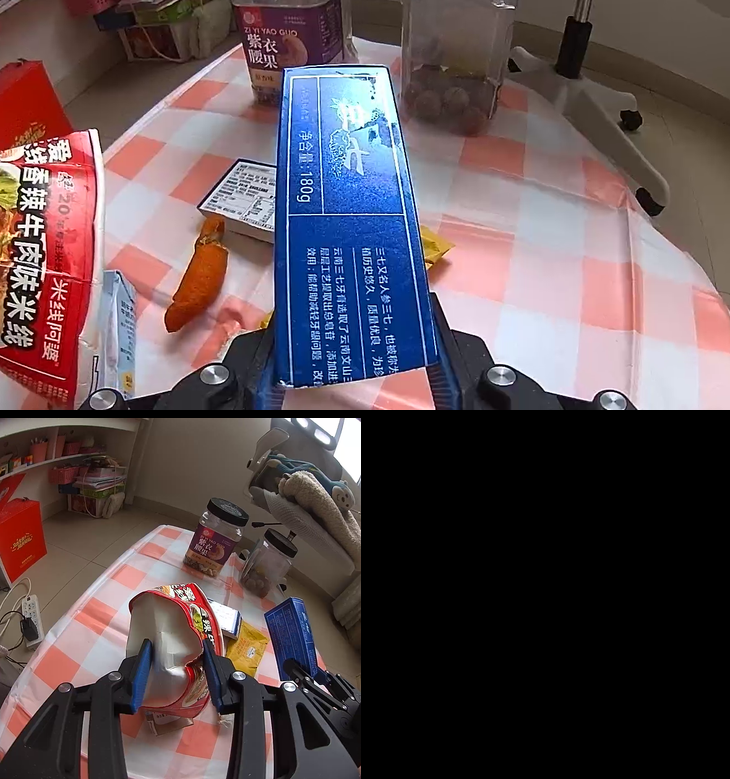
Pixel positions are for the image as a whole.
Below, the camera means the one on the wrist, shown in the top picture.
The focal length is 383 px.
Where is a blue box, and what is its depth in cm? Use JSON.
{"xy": [349, 214], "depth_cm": 10.4}
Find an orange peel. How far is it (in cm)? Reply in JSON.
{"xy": [197, 278], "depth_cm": 22.1}
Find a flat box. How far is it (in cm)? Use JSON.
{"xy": [243, 198], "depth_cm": 26.7}
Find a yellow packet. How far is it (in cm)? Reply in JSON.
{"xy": [436, 248], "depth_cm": 24.0}
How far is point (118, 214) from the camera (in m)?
0.289
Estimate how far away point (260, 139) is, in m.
0.343
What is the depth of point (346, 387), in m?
0.197
